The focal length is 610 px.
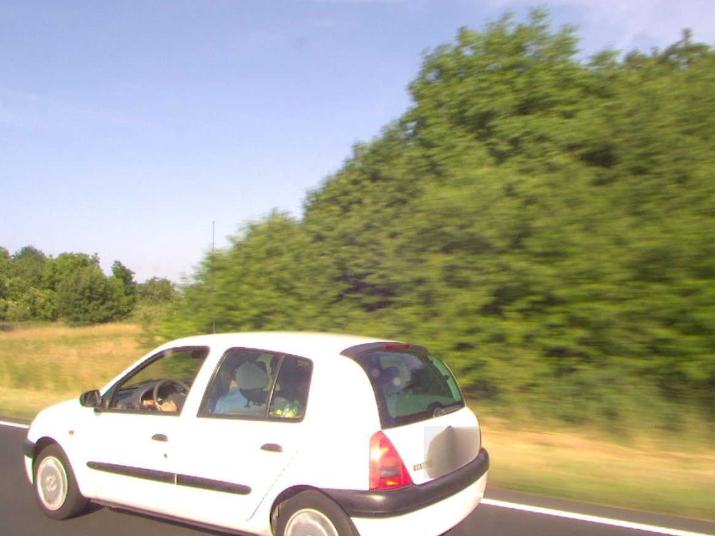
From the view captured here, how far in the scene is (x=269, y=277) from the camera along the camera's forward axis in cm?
1748

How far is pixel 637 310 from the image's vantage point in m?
11.0

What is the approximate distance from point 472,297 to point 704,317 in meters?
4.16

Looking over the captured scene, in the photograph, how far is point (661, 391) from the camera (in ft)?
33.9

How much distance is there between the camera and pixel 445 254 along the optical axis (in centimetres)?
1291

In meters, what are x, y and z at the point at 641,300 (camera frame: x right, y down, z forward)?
(5.35, 0.59, 11.43)

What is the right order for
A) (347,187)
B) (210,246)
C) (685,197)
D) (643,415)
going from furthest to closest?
(347,187) > (210,246) > (685,197) > (643,415)

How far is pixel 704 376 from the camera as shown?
9300 millimetres

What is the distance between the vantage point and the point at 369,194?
65.9ft

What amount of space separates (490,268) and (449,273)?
1.06m

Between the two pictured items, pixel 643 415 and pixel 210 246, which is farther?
pixel 210 246

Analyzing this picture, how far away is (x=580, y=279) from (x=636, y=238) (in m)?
1.49

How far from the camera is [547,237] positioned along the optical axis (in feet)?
39.2

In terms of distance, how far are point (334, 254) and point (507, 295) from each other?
20.0 ft

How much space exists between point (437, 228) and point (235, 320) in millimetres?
5817

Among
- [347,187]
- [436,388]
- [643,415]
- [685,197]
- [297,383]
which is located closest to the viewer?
[436,388]

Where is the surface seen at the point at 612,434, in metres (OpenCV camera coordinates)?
(4.19, 2.64, 9.82)

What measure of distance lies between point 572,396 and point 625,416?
1.37 metres

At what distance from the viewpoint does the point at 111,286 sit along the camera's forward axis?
64197mm

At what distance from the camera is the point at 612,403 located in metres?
10.2

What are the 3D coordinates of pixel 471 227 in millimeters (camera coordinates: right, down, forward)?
(2365, -792, 12688)

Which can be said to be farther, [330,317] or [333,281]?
[333,281]

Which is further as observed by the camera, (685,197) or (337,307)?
(337,307)
